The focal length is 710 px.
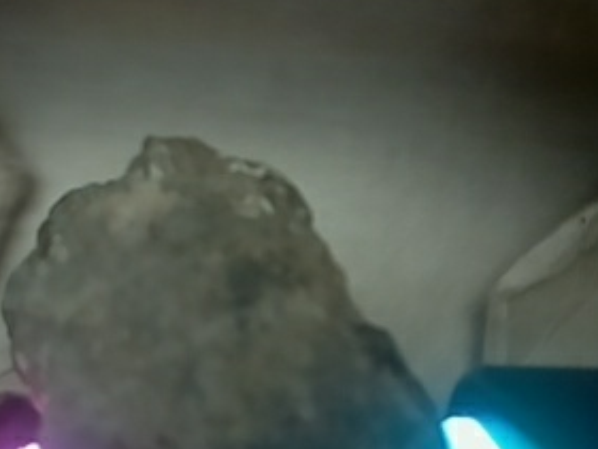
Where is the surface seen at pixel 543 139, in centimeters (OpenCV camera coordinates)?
(5.2, -1.8, 15.2)

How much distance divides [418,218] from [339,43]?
4.0 cm

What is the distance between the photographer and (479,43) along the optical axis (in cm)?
14.6

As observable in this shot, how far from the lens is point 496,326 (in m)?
0.146

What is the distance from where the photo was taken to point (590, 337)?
14.7 cm

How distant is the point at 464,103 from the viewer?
0.151 meters

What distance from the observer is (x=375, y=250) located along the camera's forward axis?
0.493 ft

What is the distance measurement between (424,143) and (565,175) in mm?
30

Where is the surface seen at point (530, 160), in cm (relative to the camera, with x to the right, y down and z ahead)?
(4.9, -1.3, 15.3)

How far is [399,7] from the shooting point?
0.140 m

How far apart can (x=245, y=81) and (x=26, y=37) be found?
0.047 meters

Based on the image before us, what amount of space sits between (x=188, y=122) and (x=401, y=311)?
6.0 cm

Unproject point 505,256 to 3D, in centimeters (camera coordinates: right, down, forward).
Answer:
(4.3, 0.7, 15.2)

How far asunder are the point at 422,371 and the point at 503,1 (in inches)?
2.98

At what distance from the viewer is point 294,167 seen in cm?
14.8

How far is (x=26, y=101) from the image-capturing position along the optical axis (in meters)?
0.142

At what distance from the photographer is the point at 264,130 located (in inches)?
5.82
